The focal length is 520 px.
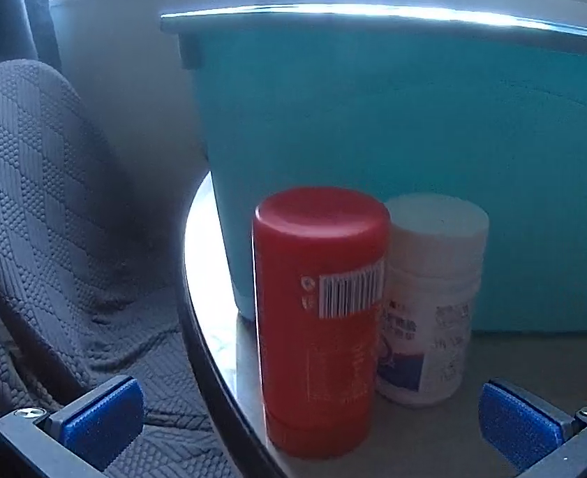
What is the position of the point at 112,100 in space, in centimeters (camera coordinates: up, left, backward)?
(28.8, 37.8, -102.3)

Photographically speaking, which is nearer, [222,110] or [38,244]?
[222,110]

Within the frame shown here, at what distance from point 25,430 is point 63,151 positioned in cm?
84.5

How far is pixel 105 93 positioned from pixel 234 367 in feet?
2.98

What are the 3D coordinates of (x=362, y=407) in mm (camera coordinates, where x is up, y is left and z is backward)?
(-70, -28, -209)

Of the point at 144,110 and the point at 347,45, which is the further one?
the point at 144,110

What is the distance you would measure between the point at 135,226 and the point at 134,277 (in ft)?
0.38

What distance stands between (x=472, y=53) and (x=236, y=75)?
11.0 centimetres

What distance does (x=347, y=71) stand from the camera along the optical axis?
233 millimetres

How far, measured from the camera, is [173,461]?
565 mm

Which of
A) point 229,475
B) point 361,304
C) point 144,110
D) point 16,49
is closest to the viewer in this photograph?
point 361,304

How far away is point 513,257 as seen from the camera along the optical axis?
27.3 centimetres

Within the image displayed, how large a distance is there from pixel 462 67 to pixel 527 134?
0.05m

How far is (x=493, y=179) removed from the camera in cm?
25.0

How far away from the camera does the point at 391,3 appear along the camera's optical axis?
2.882ft

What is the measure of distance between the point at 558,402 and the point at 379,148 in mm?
159

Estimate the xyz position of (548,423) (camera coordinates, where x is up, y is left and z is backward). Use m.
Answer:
(-0.039, -0.054, -0.098)

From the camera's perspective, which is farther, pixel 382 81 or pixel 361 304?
pixel 382 81

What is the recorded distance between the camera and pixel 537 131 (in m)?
0.23

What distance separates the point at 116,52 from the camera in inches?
38.61

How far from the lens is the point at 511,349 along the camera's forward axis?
0.28m

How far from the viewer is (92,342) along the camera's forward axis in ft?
2.49

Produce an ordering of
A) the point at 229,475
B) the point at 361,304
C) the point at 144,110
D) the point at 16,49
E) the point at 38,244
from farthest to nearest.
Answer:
the point at 144,110, the point at 16,49, the point at 38,244, the point at 229,475, the point at 361,304
